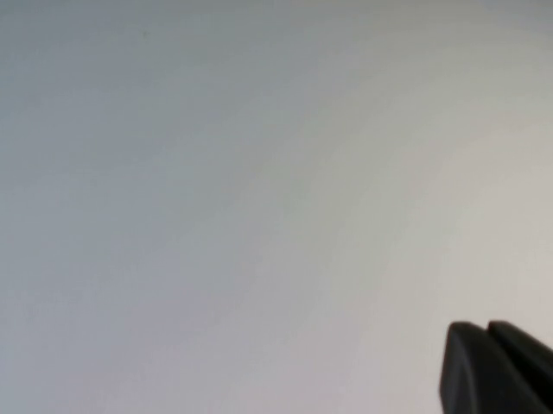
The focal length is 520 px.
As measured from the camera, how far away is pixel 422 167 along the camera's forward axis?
604 millimetres

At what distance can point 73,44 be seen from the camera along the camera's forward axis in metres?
0.607

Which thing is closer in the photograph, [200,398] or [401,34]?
[200,398]

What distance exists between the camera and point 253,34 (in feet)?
2.076

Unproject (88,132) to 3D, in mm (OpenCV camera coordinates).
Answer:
(-203, -98, 579)

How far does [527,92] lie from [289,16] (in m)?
0.308

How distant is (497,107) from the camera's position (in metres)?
0.635

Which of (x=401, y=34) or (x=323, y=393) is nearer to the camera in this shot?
(x=323, y=393)

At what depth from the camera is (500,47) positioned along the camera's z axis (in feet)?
2.162

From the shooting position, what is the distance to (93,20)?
618 mm

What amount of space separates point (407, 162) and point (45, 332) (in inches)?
16.92

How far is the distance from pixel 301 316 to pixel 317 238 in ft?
0.289

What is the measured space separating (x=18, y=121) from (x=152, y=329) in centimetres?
27.5

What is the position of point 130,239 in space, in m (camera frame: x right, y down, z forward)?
(-0.150, 0.020, 0.550)

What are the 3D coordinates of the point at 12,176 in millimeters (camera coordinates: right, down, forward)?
(-276, -47, 558)

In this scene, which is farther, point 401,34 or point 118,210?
point 401,34

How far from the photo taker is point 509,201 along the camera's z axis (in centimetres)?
60.2

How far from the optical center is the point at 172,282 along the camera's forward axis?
0.542 m

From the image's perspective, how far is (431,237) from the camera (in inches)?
22.91

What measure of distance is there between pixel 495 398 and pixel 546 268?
56.8 centimetres

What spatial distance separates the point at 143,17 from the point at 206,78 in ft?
0.355
